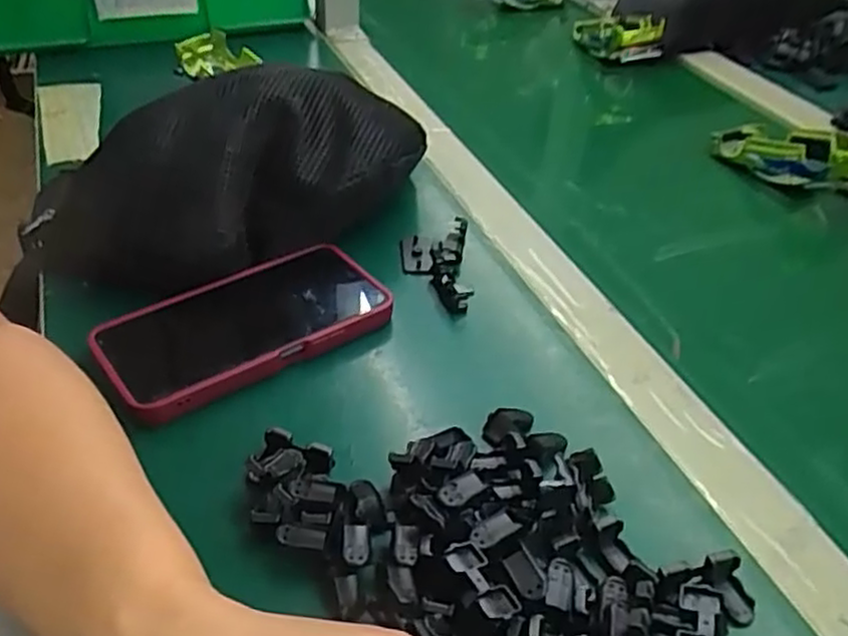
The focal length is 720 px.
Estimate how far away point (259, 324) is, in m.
0.421
